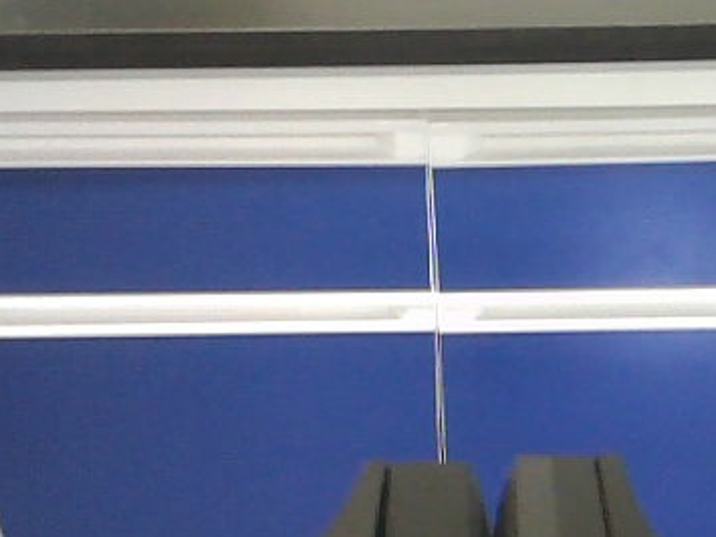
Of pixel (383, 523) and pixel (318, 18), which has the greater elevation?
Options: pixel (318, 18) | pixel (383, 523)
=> pixel (383, 523)
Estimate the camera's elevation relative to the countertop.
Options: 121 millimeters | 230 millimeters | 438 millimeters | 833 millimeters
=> 230 millimeters
